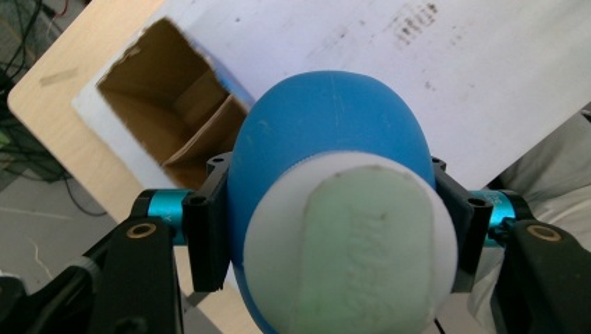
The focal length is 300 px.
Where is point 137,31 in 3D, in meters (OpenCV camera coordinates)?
(-0.232, -0.200, 0.441)

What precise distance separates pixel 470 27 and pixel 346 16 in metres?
0.168

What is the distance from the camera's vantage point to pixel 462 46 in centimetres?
41.1

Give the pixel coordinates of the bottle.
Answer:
[328,173]

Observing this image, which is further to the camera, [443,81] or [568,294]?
[443,81]

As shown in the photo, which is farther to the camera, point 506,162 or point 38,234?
point 38,234

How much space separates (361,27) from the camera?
16.38 inches

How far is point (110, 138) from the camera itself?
46.2 cm

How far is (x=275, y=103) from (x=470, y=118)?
1.368 ft

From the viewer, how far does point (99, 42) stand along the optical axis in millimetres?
451

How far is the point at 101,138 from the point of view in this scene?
1.523 feet

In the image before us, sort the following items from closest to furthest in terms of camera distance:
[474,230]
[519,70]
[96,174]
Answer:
[474,230] < [519,70] < [96,174]

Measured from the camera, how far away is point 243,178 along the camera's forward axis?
3.45 inches

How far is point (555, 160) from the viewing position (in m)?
0.533

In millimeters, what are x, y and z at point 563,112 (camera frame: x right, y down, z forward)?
(368, -76, 412)

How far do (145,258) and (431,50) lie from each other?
450 mm

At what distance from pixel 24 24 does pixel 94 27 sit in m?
0.964

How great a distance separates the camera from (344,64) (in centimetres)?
42.3
